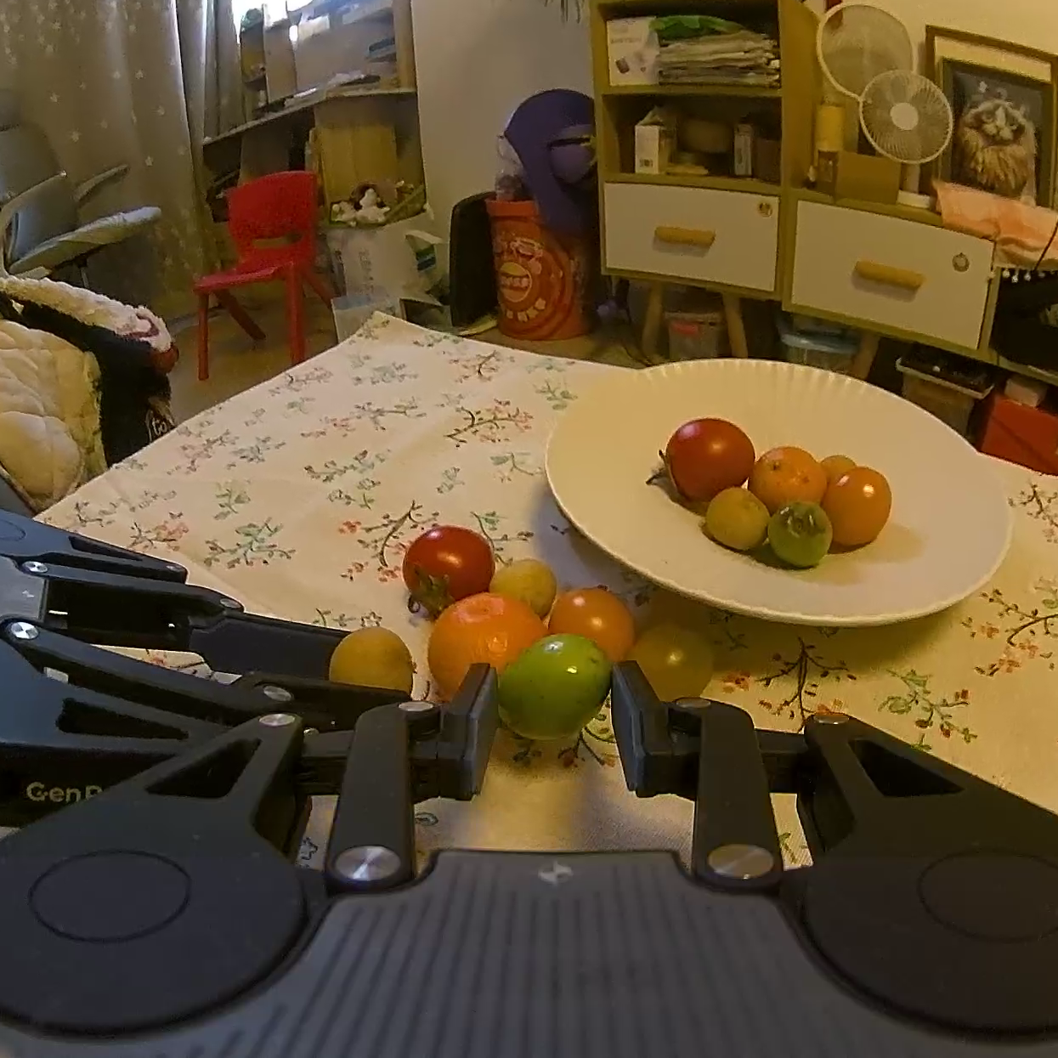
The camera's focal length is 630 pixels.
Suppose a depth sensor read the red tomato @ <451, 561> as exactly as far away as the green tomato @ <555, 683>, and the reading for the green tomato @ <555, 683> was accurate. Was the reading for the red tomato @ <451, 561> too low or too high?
too low

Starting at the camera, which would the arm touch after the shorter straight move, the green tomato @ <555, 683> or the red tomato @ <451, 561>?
the green tomato

